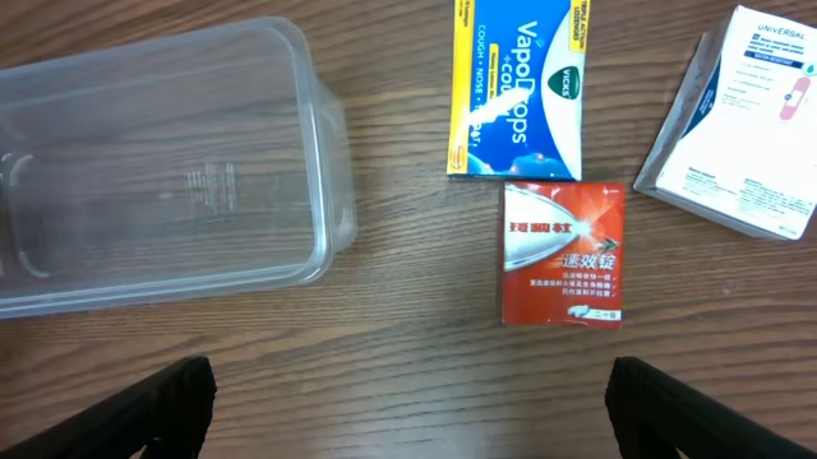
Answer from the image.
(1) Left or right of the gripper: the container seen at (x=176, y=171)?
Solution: left
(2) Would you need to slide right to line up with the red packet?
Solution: yes
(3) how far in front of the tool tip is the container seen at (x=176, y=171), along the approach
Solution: around 9.3 inches
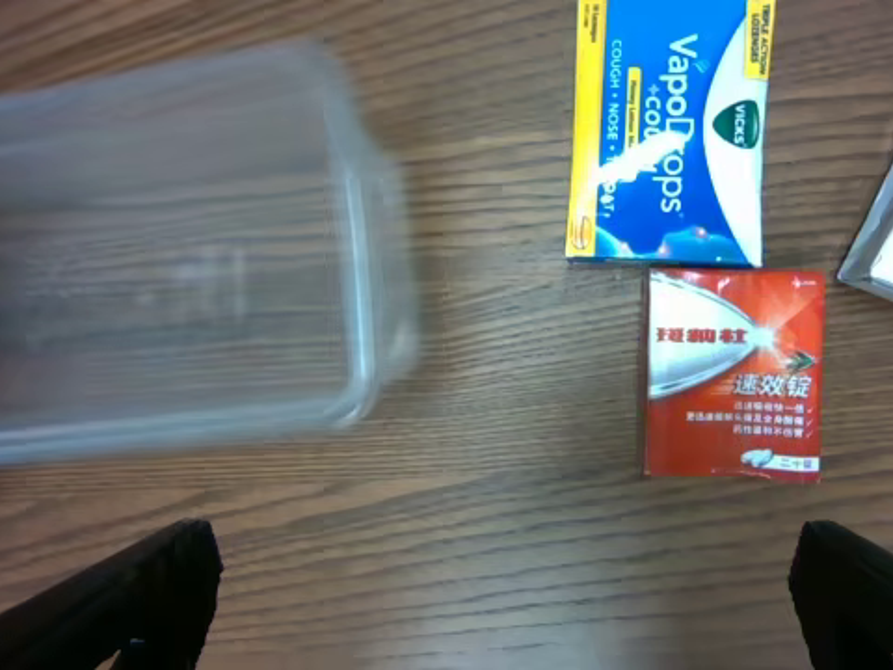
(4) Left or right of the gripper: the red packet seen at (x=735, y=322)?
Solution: right
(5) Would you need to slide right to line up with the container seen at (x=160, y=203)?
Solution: no
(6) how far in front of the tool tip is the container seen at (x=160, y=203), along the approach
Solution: around 9.8 inches
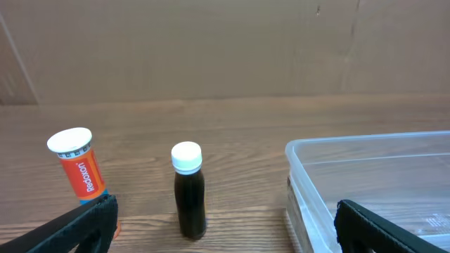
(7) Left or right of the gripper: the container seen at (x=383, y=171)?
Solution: right
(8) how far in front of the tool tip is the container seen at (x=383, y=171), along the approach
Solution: around 6.8 inches
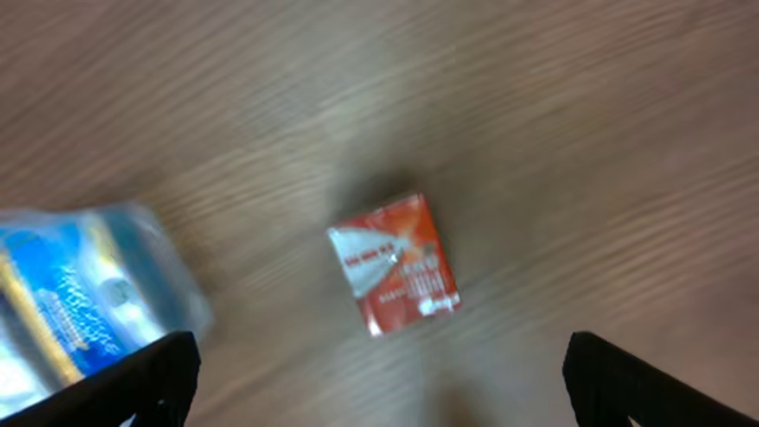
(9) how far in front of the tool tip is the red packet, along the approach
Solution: around 6.4 inches
